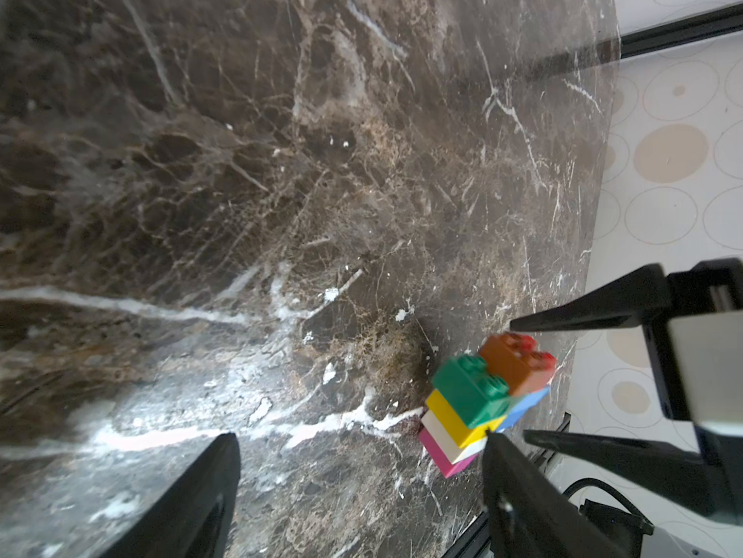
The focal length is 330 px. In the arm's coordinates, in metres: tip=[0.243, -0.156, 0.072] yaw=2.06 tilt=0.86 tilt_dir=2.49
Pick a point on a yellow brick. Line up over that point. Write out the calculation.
Yellow brick: pixel (466, 435)
Going straight down, the gripper lands at: (252, 378)
Error right in the picture ≈ 0.105 m
Error up in the picture ≈ -0.055 m
Picture right, in the arm's axes = (cos(yaw), sin(yaw)) = (cos(2.06), sin(2.06)) = (-0.470, 0.883)
Picture up, in the arm's axes = (-sin(yaw), cos(yaw)) = (-0.883, -0.470)
Move = error right · picture right + error up · picture up = 0.105 · (-0.470, 0.883) + (-0.055) · (-0.883, -0.470) = (-0.001, 0.119) m
Goal = tip + move = (0.243, -0.156) + (-0.001, 0.119) = (0.242, -0.037) m
Distance to move = √((-0.001)² + 0.119²) = 0.119 m
Lined up already (within 0.02 m)? 0.119 ≥ 0.02, so no
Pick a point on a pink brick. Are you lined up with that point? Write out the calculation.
Pink brick: pixel (447, 467)
Going straight down, the gripper lands at: (252, 378)
Error right in the picture ≈ 0.110 m
Error up in the picture ≈ -0.086 m
Picture right, in the arm's axes = (cos(yaw), sin(yaw)) = (cos(2.06), sin(2.06)) = (-0.470, 0.883)
Picture up, in the arm's axes = (-sin(yaw), cos(yaw)) = (-0.883, -0.470)
Move = error right · picture right + error up · picture up = 0.110 · (-0.470, 0.883) + (-0.086) · (-0.883, -0.470) = (0.024, 0.138) m
Goal = tip + move = (0.243, -0.156) + (0.024, 0.138) = (0.267, -0.018) m
Distance to move = √(0.024² + 0.138²) = 0.140 m
Lined up (within 0.02 m)? 0.140 ≥ 0.02, so no
